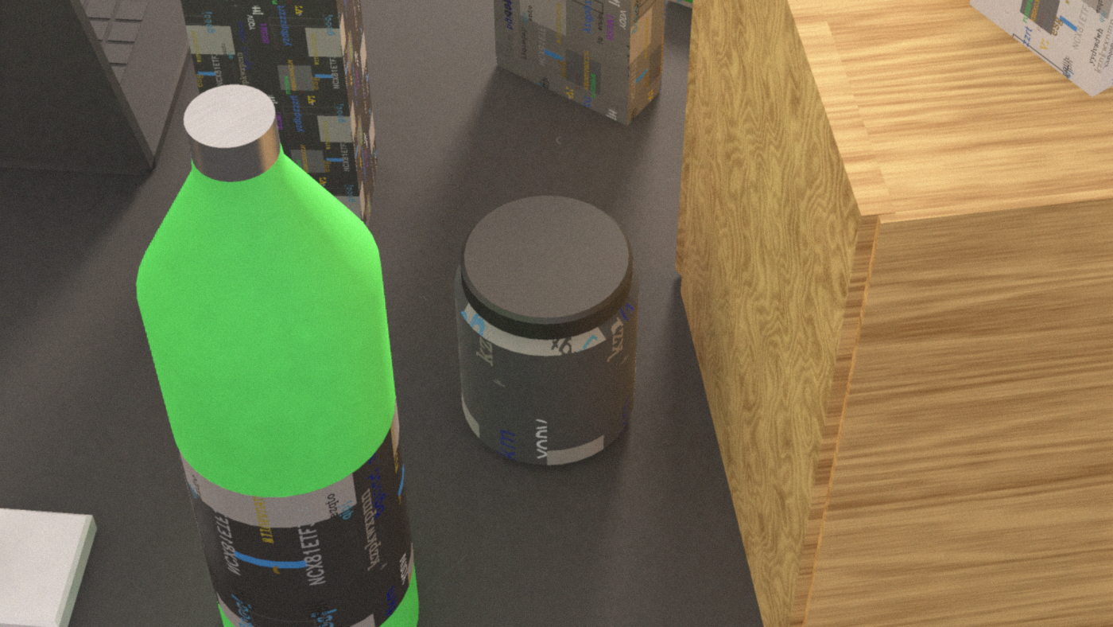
### I need the actual distance from the jar at (x=547, y=329) to the bottle at (x=279, y=381), not the on-screen one. Reply in plain English.
About 19.6 cm.

### Give your best guess for how wide the jar is. Reply in plain English.
Roughly 8.3 cm.

### What would the jar measure tip to tip? Reply in plain English.
It's about 12.9 cm long.

### The jar is how far from the camera? Reply in plain English.
Roughly 83.0 cm.

